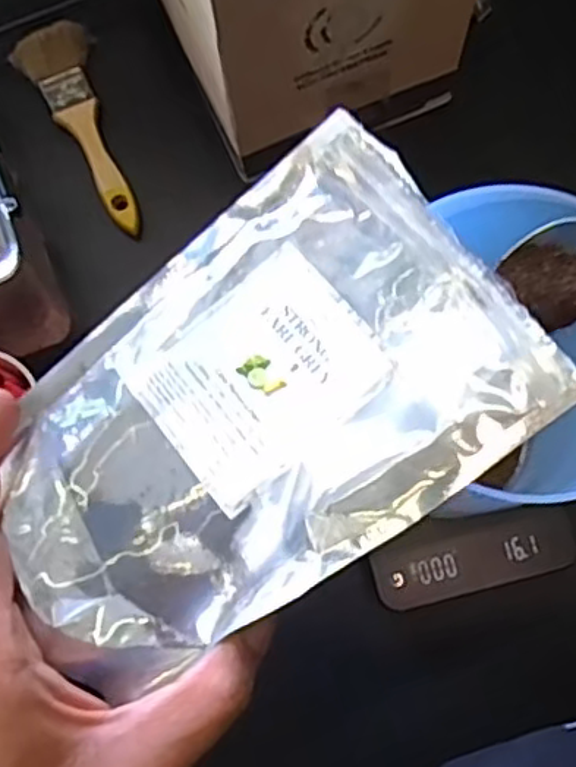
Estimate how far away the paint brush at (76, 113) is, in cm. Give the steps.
Edge pixels: (17, 43), (141, 235)
True size across the line of sight: about 16.4 cm
Size in pixels = sqrt((141 - 17)^2 + (235 - 43)^2) = 229 px
Focal length: about 830 px
Distance = focal length * true size / size in pixels = 830 * 16.4 / 229 = 59.4 cm
